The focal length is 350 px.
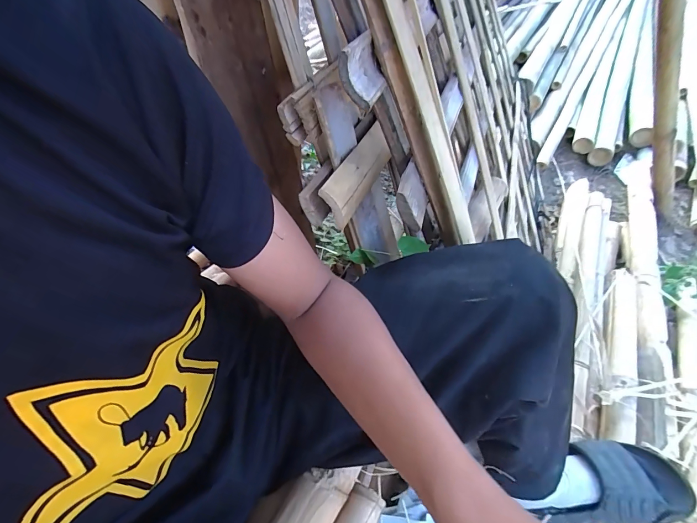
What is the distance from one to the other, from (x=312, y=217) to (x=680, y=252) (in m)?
1.513

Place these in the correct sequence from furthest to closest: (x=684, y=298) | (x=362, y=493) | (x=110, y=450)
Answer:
(x=684, y=298), (x=362, y=493), (x=110, y=450)

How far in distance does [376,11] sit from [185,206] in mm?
251

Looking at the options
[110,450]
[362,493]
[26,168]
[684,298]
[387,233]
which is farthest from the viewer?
[684,298]

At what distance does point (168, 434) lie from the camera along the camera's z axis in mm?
264

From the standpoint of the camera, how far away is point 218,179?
0.221 metres

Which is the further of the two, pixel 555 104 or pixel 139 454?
pixel 555 104

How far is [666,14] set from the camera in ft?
3.263

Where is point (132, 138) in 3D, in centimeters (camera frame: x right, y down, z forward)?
(-10.5, -6.0, 17.2)

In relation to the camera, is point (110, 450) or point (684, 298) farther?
point (684, 298)

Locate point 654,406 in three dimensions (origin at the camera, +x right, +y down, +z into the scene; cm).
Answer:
(62.4, 29.4, 72.1)

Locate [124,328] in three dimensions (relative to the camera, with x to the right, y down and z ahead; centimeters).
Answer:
(-12.7, 3.8, 20.1)

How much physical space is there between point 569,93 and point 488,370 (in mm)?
1979

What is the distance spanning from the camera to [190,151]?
196mm

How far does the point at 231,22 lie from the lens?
402 mm

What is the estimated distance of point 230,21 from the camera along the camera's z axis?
40.1cm

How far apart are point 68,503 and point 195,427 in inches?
3.81

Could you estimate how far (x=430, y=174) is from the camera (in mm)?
398

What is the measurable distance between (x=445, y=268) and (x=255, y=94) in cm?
33.3

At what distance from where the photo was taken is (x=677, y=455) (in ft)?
2.308

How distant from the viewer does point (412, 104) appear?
0.356 meters

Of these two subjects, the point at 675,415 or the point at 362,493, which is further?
the point at 675,415

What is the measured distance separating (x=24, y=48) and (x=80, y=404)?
17.6cm
